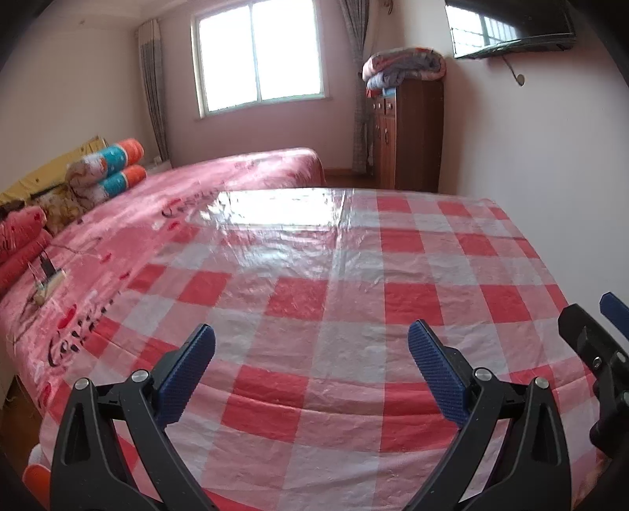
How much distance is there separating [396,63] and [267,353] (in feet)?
4.695

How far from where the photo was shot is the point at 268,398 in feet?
0.502

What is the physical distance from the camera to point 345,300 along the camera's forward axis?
228 millimetres

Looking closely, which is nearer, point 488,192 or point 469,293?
point 469,293

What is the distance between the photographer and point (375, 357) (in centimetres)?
17.4

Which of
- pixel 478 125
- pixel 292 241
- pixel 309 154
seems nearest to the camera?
pixel 292 241

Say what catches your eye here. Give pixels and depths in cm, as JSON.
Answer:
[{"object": "pink cover", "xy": [118, 236], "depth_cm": 67.8}]

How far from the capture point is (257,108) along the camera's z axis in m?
2.142

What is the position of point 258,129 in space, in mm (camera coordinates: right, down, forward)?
(-560, -1345, 2261)

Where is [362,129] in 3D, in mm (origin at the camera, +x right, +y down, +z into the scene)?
(504, -1252, 2098)

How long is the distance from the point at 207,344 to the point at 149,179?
2.112 meters

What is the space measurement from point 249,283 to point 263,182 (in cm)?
67.8

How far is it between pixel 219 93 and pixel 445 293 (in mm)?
2936

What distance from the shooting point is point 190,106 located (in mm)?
2116

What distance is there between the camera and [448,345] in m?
0.170

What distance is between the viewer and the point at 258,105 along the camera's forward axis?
6.975 feet

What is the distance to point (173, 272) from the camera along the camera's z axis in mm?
285

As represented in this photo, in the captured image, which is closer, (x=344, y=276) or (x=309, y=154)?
(x=344, y=276)
